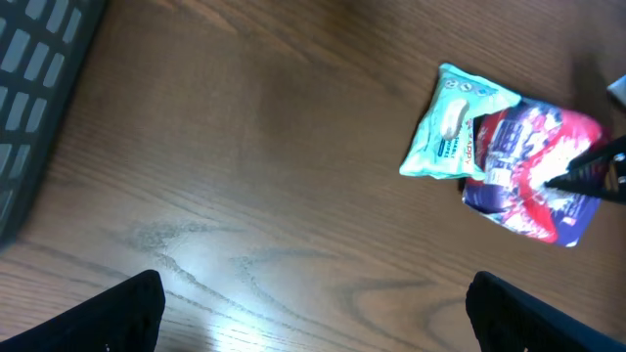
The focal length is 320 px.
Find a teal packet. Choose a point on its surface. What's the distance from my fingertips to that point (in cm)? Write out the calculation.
Where the fingertips would meet: pixel (312, 289), depth ≈ 9.5 cm
Teal packet: pixel (468, 98), depth ≈ 32.3 cm
Ahead = object depth - fingertip depth = 32.3 - 9.5 = 22.8 cm
Right of the fingertips ≈ 15.7 cm
Down from the fingertips ≈ -11.4 cm
Straight-line distance = √(ahead² + right² + down²) = √(22.8² + 15.7² + (-11.4)²) = 29.9 cm
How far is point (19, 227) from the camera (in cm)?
27.9
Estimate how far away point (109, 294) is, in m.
0.074
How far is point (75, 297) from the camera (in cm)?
29.0
